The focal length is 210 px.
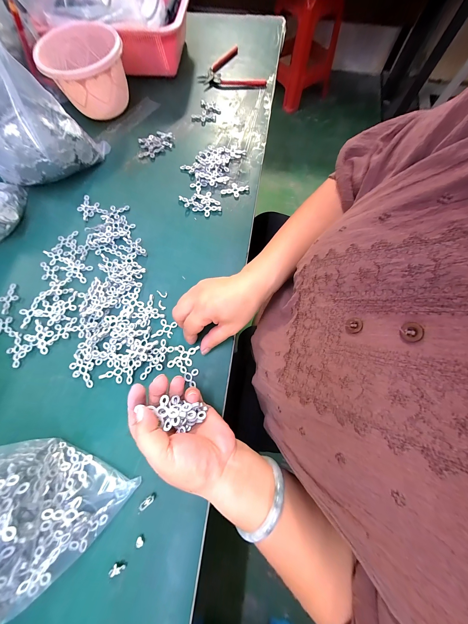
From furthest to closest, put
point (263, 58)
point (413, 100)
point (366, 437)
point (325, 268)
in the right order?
point (413, 100) > point (263, 58) > point (325, 268) > point (366, 437)

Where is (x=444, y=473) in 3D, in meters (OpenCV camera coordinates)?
(0.108, 0.083, 0.108)

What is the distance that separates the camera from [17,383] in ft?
0.91

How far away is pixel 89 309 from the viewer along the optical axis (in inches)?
11.72

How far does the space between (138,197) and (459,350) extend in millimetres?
449

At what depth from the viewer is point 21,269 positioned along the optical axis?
0.33 metres

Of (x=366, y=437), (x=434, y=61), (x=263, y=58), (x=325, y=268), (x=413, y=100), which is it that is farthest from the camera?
(x=413, y=100)

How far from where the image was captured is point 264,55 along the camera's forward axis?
0.49 meters

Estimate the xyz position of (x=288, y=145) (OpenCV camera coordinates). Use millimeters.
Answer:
(352, -1083, 1357)

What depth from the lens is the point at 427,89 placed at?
1347 millimetres

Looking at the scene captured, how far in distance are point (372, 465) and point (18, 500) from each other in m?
0.31

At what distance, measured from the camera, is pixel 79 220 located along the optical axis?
354 millimetres

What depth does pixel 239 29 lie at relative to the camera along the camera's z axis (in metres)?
0.49

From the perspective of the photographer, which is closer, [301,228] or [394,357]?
[394,357]

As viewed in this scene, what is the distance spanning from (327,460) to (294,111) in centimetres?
206.0

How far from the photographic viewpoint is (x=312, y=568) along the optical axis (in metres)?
0.19

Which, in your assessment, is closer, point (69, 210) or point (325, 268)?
point (325, 268)

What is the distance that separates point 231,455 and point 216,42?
2.734 feet

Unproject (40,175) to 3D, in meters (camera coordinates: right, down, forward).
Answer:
(-0.319, -0.225, 0.344)

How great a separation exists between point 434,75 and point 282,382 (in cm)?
238.4

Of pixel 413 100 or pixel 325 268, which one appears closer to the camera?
pixel 325 268

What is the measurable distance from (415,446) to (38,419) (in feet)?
1.24

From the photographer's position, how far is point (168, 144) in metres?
0.40
